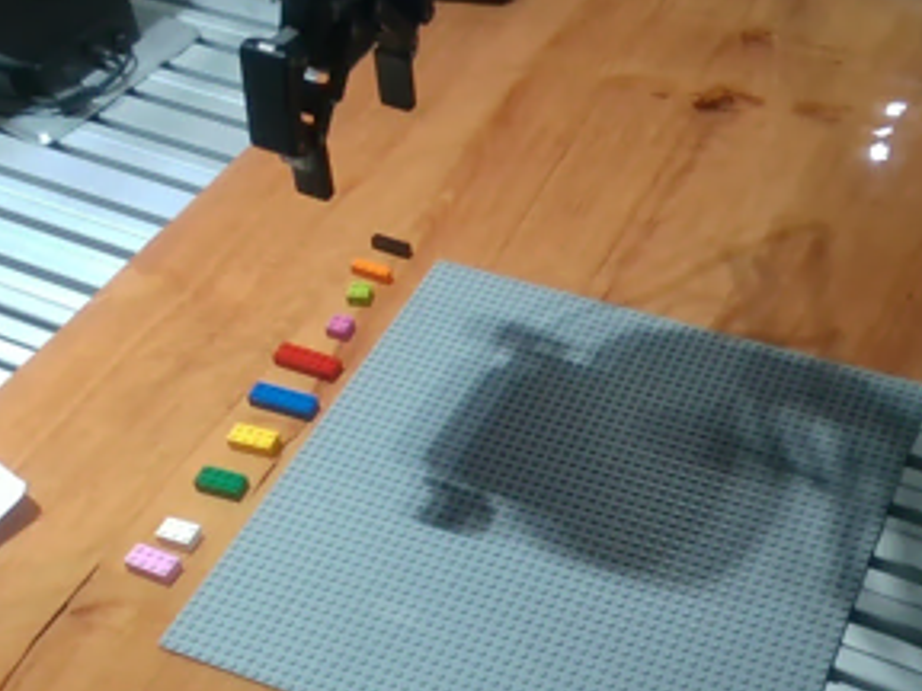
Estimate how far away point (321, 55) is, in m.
0.750
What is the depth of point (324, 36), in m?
0.745
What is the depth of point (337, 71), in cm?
75.6
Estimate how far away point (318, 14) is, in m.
0.734
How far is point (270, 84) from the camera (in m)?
0.733
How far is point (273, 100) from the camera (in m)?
0.736
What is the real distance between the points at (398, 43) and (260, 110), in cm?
11.8
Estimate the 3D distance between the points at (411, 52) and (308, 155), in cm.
10.3
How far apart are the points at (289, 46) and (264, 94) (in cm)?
2.7
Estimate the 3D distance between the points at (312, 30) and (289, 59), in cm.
2.6
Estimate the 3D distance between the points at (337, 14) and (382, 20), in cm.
3.9
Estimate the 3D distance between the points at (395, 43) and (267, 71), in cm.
12.3
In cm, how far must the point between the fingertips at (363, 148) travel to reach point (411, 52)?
6.1
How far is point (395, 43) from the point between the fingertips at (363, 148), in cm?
6.2
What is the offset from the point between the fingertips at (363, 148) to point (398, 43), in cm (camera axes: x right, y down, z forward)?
2.1, -5.8, -0.6
